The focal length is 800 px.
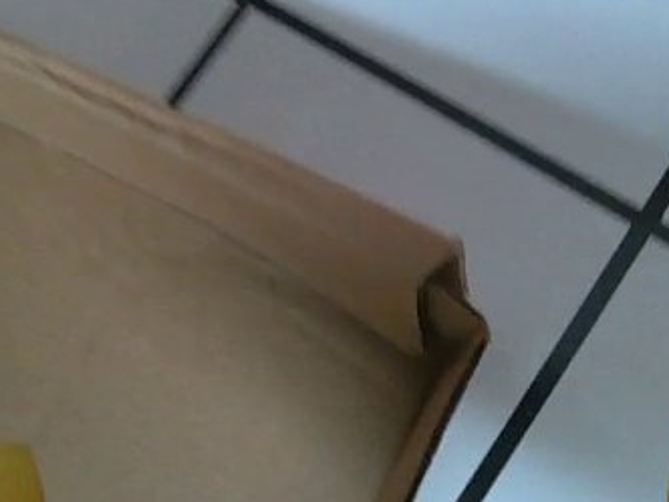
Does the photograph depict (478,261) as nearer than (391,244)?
No

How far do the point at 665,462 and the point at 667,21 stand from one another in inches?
3.40

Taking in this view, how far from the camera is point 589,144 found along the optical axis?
157mm

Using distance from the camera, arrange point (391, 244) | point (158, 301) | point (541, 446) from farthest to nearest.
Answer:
point (158, 301) > point (541, 446) > point (391, 244)

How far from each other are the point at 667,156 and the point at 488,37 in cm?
4.4

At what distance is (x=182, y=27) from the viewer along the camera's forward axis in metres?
0.183

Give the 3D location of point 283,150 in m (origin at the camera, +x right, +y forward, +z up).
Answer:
(-0.011, 0.171, 0.022)

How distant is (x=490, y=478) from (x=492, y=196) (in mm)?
54

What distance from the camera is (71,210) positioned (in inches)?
7.02

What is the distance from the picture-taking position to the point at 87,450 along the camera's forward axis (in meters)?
0.166

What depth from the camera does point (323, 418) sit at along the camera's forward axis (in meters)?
0.158

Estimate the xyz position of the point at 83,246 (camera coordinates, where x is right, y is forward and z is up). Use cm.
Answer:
(-5.5, 17.6, 0.1)

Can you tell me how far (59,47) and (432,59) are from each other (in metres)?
0.090

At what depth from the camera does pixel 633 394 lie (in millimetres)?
147

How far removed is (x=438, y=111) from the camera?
165 mm

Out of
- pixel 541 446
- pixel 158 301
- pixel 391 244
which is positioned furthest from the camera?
pixel 158 301

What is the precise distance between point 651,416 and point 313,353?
64mm

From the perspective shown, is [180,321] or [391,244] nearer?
[391,244]

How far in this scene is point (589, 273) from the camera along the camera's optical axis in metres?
0.153

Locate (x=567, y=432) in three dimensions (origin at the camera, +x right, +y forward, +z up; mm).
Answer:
(43, 148, -33)

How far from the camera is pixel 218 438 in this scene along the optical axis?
0.161m
